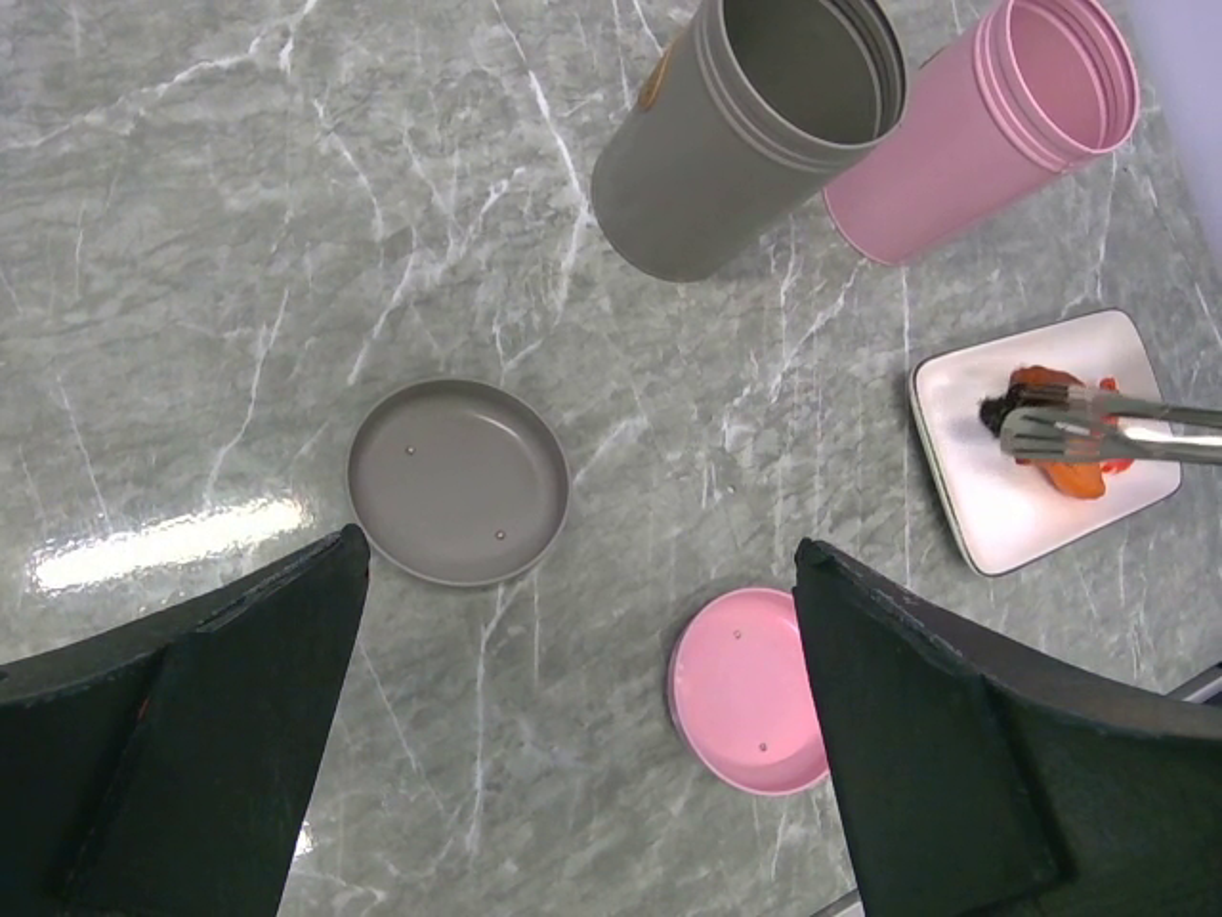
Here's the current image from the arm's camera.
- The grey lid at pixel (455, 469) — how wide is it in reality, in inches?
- I'd estimate 4.6 inches.
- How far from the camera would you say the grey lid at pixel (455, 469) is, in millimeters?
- Estimated at 396 millimeters.
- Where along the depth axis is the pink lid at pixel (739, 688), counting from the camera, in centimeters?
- Maybe 43.3 centimeters.
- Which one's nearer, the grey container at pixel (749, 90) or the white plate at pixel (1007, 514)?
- Closer: the grey container
